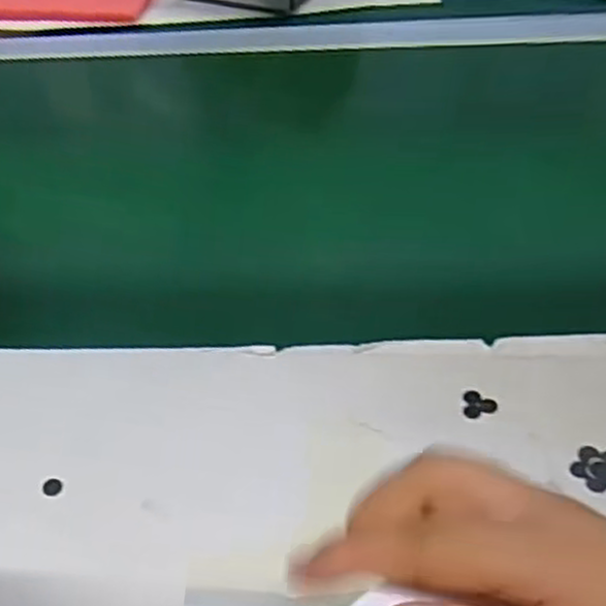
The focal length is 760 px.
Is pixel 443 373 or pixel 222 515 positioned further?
pixel 443 373

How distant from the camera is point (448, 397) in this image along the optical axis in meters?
0.428

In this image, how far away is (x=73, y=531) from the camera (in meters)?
0.364

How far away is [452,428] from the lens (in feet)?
1.353

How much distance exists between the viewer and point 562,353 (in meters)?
0.446

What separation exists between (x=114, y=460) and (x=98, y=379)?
0.187 ft

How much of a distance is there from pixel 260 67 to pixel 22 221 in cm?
54.2

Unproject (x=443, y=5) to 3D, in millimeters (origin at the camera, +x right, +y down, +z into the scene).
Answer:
(125, -264, 794)

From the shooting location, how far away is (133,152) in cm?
144.0

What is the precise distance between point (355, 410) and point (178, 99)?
106.1 cm

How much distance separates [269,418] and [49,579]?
146 mm

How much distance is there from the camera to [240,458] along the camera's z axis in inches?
15.68

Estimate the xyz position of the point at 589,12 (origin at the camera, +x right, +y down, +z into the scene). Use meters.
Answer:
(0.253, -0.249, 0.785)

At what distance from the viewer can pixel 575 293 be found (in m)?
1.291

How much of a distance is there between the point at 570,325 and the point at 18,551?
1109 mm

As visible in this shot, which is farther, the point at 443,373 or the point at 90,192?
the point at 90,192

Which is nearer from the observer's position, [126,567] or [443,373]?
[126,567]

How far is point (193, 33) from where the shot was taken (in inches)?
32.39

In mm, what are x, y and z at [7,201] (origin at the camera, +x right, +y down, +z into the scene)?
(-568, -184, 1471)

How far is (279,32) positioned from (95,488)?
0.556 m

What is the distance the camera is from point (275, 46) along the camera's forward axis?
821 mm

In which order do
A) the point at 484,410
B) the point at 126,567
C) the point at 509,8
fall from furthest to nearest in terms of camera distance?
the point at 509,8
the point at 484,410
the point at 126,567

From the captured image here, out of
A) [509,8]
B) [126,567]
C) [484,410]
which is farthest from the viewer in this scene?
[509,8]
